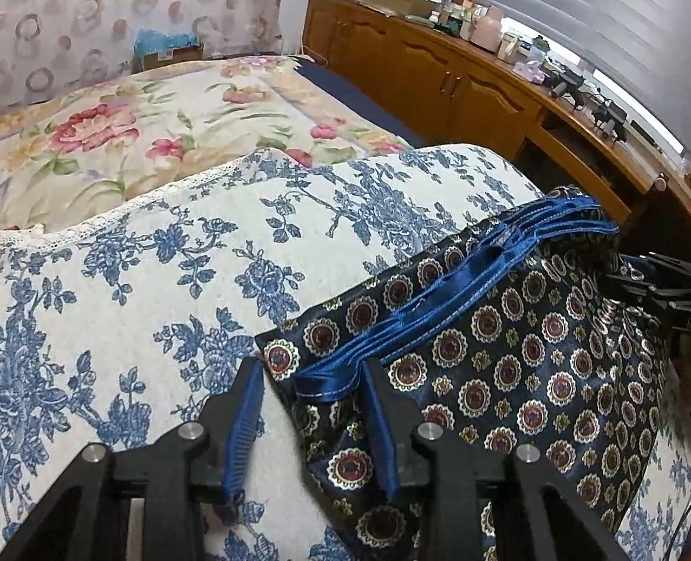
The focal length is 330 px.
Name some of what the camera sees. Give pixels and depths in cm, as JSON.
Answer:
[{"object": "pink floral blanket", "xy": [127, 134], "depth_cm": 61.7}, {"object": "wooden cabinet", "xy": [452, 69], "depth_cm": 111.5}, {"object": "shiny blue waistband", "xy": [452, 291], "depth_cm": 14.3}]

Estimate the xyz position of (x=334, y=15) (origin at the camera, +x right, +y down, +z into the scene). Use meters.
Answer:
(-0.019, -1.475, 1.418)

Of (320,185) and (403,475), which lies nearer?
(403,475)

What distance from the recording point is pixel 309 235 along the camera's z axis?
0.18 metres

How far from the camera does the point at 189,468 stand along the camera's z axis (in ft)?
0.20

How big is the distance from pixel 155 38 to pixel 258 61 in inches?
28.45

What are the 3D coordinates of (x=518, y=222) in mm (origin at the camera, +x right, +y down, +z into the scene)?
(104, -34, 177)

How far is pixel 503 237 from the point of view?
6.54 inches

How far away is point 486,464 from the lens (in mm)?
69

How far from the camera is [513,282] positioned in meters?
0.15

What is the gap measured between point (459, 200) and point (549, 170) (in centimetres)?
123.0

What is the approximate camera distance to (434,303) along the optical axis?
13.9 centimetres

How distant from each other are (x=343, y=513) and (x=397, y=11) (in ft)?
5.70

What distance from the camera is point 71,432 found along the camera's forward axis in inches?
3.47

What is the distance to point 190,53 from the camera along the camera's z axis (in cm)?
117.7

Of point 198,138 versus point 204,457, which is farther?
point 198,138

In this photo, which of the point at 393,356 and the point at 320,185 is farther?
the point at 320,185

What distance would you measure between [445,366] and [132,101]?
103.1 cm
